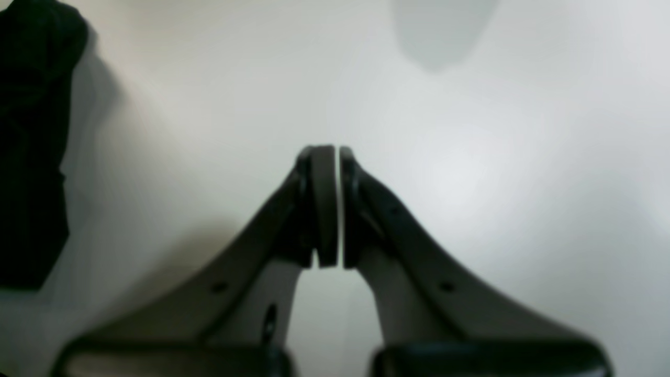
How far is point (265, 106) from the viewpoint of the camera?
20.6 cm

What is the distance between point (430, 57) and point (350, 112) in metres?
0.085

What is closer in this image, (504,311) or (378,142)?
(504,311)

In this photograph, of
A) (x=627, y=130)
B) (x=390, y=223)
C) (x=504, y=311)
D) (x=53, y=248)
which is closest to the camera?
(x=504, y=311)

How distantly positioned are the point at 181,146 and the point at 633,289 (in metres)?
0.338

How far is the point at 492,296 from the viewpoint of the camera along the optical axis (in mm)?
55

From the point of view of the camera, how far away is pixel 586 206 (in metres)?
0.218

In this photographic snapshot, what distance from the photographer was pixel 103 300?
166mm

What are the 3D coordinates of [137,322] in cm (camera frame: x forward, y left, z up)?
(4.8, 3.3, -2.2)

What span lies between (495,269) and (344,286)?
10.7 cm

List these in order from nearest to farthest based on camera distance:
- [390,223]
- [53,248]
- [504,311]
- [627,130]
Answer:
[504,311] → [390,223] → [53,248] → [627,130]

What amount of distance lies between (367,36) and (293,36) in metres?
0.059

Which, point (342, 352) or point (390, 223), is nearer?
point (390, 223)

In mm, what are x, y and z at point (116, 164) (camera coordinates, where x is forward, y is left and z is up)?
(185, 142, 16)

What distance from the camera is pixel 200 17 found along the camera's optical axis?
0.714 feet

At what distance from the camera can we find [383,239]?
7.4 centimetres

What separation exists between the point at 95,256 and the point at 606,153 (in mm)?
376

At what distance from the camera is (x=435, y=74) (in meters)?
0.229

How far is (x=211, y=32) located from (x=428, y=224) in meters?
0.214

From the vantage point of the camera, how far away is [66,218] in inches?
6.83

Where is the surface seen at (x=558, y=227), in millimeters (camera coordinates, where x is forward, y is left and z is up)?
(211, -165, -29)

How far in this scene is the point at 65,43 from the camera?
0.185 metres
